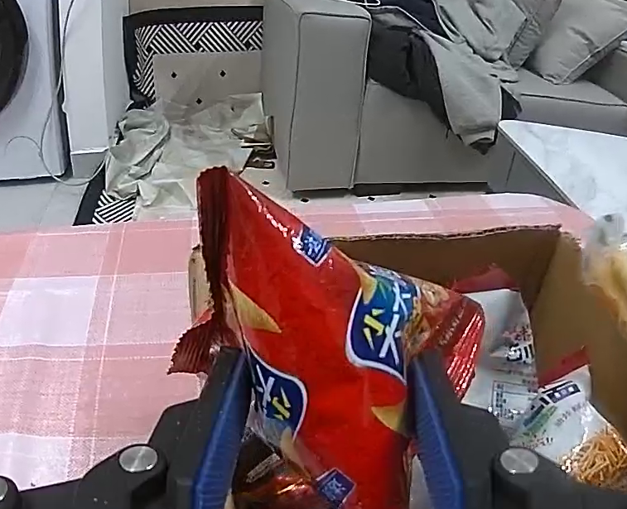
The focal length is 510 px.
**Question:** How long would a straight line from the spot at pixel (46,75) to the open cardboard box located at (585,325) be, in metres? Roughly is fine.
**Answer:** ~2.11 metres

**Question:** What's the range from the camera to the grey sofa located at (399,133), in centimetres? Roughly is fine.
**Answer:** ~199 centimetres

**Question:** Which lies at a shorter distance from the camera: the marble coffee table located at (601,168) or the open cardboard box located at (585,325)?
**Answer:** The open cardboard box

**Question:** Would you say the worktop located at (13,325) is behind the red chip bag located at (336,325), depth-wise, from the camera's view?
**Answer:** Yes

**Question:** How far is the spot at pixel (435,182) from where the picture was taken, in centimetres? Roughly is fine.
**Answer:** ~215 centimetres

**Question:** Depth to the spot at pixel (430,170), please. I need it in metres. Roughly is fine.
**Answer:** ~2.10 metres

